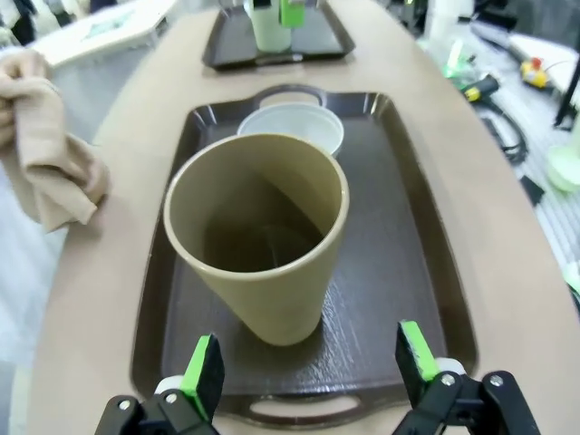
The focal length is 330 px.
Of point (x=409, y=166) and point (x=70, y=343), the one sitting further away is point (x=409, y=166).
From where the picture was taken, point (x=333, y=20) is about 63.0 cm away.
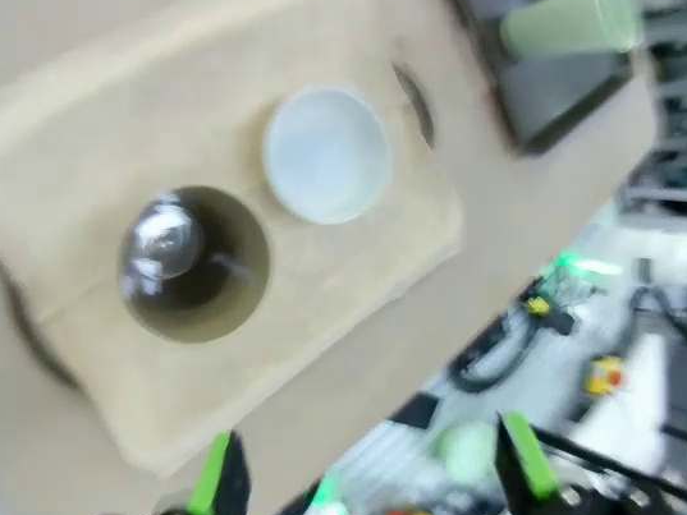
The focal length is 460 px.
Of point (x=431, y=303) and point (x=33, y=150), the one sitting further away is point (x=431, y=303).
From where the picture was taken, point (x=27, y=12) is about 27.9 cm away.
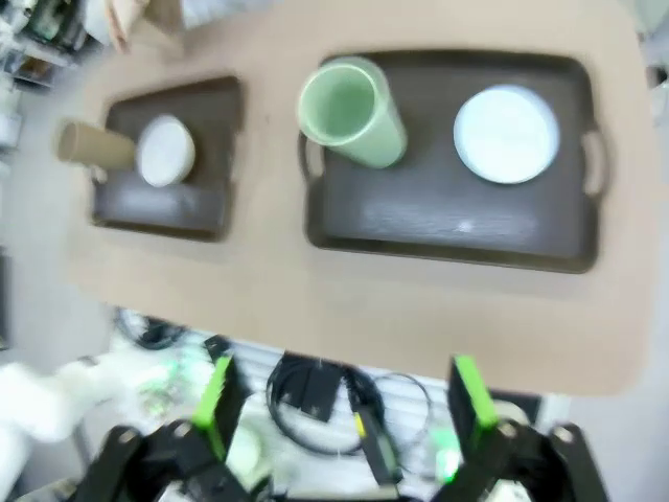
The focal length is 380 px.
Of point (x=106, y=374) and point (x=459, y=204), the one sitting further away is point (x=106, y=374).
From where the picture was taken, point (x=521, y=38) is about 41.1 cm away.
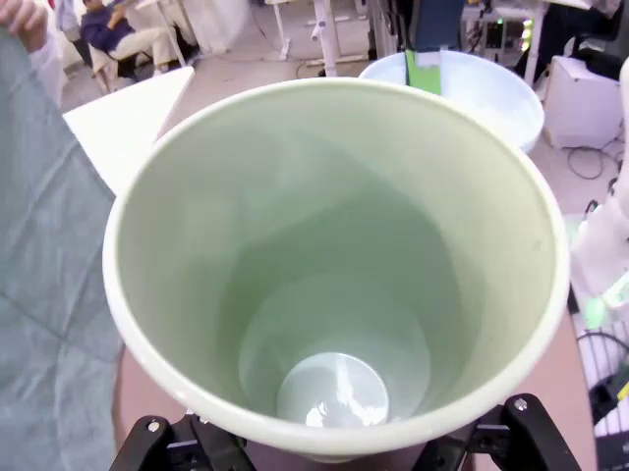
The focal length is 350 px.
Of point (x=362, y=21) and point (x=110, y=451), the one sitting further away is point (x=362, y=21).
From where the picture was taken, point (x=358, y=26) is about 309.4 cm away.
